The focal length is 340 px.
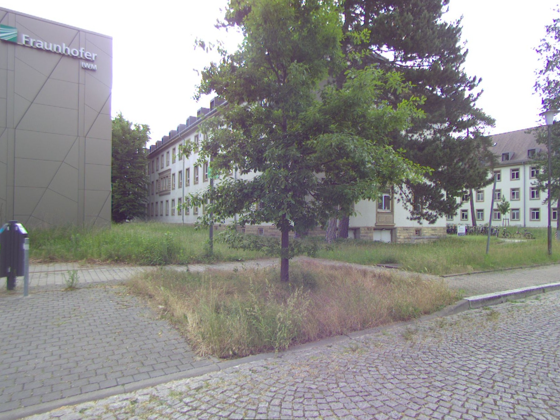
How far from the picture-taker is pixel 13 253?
680cm

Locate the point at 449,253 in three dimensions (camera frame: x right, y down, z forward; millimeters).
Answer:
(5226, 1298, 10931)

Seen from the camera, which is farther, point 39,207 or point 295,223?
point 39,207

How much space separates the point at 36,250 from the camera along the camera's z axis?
10636 mm

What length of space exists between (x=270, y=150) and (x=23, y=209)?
14.0 meters

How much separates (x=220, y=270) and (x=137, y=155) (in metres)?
48.9

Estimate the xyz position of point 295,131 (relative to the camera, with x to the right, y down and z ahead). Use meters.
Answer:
(0.30, -1.54, 7.04)

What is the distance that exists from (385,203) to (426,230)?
16.2 ft

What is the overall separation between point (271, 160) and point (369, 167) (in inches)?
93.6

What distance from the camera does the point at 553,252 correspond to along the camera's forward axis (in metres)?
13.9

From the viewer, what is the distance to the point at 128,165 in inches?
1821

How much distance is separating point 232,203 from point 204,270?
104 inches

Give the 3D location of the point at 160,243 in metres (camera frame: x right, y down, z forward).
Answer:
(-3.87, 1.03, 10.97)

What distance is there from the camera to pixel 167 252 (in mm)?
11385

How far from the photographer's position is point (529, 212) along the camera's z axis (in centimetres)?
6613

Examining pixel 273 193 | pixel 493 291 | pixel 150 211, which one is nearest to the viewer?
pixel 273 193

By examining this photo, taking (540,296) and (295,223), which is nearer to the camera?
(295,223)

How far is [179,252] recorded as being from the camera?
1108 centimetres

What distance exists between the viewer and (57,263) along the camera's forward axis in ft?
33.0

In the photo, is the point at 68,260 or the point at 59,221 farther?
the point at 59,221

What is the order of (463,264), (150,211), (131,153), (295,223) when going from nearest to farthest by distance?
1. (295,223)
2. (463,264)
3. (131,153)
4. (150,211)

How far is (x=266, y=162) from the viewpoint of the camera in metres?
6.03

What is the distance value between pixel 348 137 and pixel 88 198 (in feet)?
46.1
